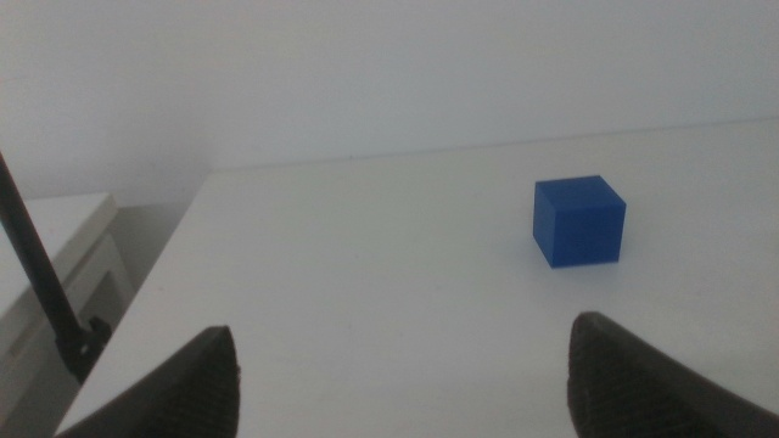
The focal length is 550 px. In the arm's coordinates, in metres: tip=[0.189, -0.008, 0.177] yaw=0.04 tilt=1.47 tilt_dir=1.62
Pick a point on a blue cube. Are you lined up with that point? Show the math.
Blue cube: at (579, 219)
Where the gripper would land if lowered straight down: below the image
Error right in the image ≈ 0.119 m
Error up in the image ≈ 0.244 m
Image right, in the arm's axes = (cos(yaw), sin(yaw)) = (cos(0.04), sin(0.04)) = (0.999, 0.040)
Image up, in the arm's axes = (-sin(yaw), cos(yaw)) = (-0.040, 0.999)
Move = error right × image right + error up × image up = 0.119 × (0.999, 0.040) + 0.244 × (-0.040, 0.999) = (0.109, 0.249) m
New position = tip + move = (0.189, -0.008) + (0.109, 0.249) = (0.298, 0.241) m
Distance to move = √(0.109² + 0.249²) = 0.272 m
Lined up (within 0.02 m)? 0.272 ≥ 0.02, so no
